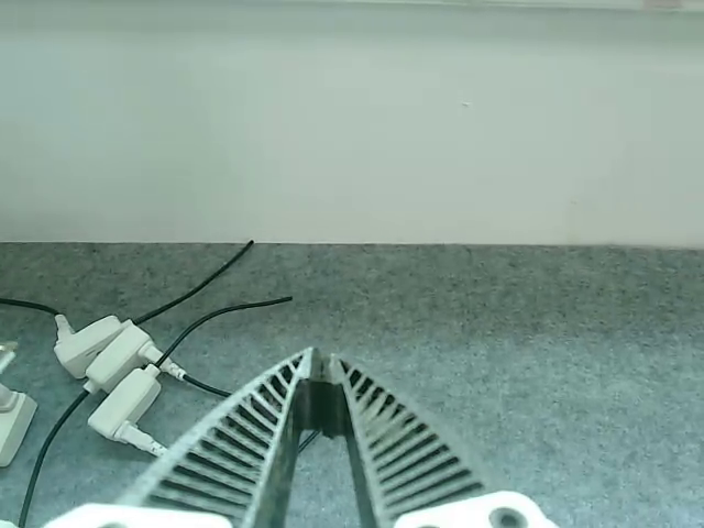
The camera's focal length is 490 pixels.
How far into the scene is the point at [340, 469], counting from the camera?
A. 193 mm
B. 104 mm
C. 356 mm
C. 356 mm
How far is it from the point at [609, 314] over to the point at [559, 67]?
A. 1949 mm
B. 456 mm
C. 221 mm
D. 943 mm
C. 221 mm
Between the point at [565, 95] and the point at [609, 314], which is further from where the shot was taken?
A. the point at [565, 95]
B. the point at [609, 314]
B. the point at [609, 314]
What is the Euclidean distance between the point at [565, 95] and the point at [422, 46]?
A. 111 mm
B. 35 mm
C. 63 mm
A. 111 mm
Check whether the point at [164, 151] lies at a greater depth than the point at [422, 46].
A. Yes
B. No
A. Yes
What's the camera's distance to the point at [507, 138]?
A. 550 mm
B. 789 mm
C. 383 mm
C. 383 mm
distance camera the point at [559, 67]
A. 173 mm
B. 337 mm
B. 337 mm
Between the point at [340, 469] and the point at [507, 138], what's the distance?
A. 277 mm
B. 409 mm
A. 277 mm
